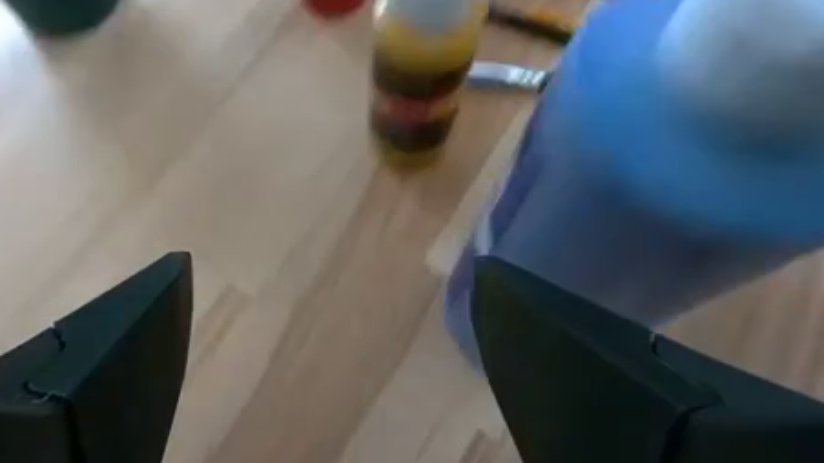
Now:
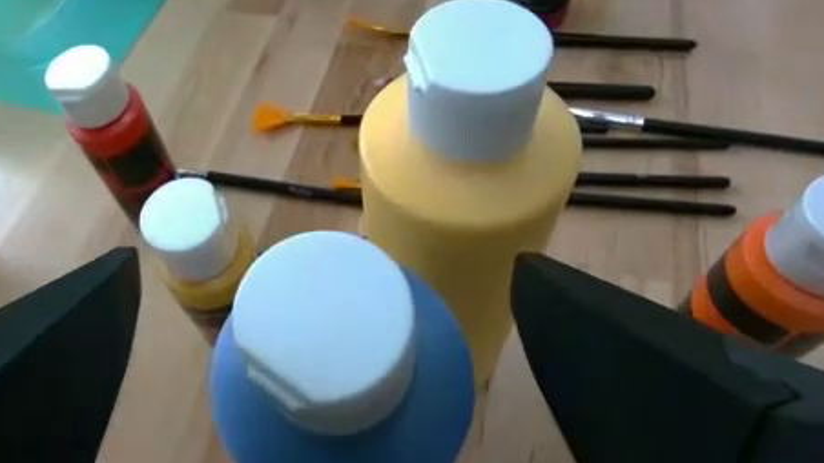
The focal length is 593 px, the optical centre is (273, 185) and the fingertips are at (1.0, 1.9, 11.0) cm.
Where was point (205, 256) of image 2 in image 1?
[442, 5]
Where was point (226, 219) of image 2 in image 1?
out of view
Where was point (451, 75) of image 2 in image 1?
out of view
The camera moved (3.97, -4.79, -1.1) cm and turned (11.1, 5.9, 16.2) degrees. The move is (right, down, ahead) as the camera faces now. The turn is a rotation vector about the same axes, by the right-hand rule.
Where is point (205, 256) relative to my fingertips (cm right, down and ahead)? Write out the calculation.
Match in image 1: (442, 5)
Lens distortion: small
With the camera's turn undone = (442, 5) rotated by (-11.1, -5.9, -16.2) degrees = (335, 97)
Disparity in y = 97 - 256 = -159 px
Pixels from centre = 97 - 185 = -88 px
Depth = (focal length * move down - pixels from centre * move ahead) / disparity = (593 * (-4.79) - (-88) * (-1.1)) / (-159) = (-2840.47 - 96.8) / (-159) = -2937.27 / (-159) = 18.5 cm
Right of the camera = (x - centre x) * depth / focal length = (205 - 273) * 18.5 / 593 = -2.1 cm
Down from the camera = (y - centre y) * depth / focal length = (256 - 185) * 18.5 / 593 = 2.2 cm
From the fingertips = (right, down, depth) - fingertips = (-2.1, 2.2, 18.5) - (1.0, 1.9, 11.0) = (-3.1, 0.3, 7.5) cm
Would the fingertips close on that exact spot? no
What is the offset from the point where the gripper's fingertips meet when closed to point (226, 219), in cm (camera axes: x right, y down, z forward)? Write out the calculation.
Match in image 1: out of view, so can't triangulate
Estimated depth ≈ 18.3 cm
Right of the camera = (x - centre x) * depth / focal length = (226 - 273) * 18.3 / 593 = -1.5 cm
Down from the camera = (y - centre y) * depth / focal length = (219 - 185) * 18.3 / 593 = 1.0 cm
From the fingertips = (right, down, depth) - fingertips = (-1.5, 1.0, 18.3) - (1.0, 1.9, 11.0) = (-2.5, -0.9, 7.3) cm
Would the fingertips close on that exact spot? no
